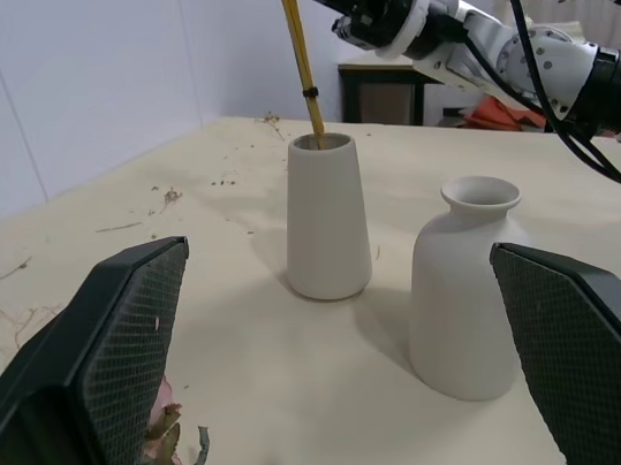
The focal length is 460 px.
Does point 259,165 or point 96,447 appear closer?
point 96,447

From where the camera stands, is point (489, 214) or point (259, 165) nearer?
point (489, 214)

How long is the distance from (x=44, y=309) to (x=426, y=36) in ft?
1.36

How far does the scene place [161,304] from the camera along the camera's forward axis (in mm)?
86

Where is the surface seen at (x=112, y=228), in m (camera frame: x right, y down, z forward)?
(-0.252, -0.005, 0.575)

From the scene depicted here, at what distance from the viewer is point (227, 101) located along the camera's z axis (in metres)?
0.92

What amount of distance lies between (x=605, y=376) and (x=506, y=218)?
0.20 m

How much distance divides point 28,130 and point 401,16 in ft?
1.76

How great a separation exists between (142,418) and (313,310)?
12.80 inches

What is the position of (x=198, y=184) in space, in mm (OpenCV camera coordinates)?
(-167, -72, 682)

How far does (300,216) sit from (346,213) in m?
0.04

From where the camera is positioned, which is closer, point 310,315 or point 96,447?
point 96,447

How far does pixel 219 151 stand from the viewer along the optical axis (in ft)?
2.72

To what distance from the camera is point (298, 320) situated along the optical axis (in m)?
0.39

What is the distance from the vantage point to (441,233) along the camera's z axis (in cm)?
26.3

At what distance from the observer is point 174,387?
0.33 meters

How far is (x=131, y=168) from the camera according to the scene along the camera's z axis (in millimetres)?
777

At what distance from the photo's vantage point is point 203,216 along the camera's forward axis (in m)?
0.57

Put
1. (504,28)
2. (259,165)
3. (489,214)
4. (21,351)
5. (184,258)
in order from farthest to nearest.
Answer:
1. (259,165)
2. (504,28)
3. (489,214)
4. (184,258)
5. (21,351)

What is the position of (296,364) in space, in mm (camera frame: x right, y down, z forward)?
(-10, 98, 340)

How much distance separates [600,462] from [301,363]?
28.6cm

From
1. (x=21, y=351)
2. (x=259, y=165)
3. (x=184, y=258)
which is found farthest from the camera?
(x=259, y=165)

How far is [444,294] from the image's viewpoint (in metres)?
0.26
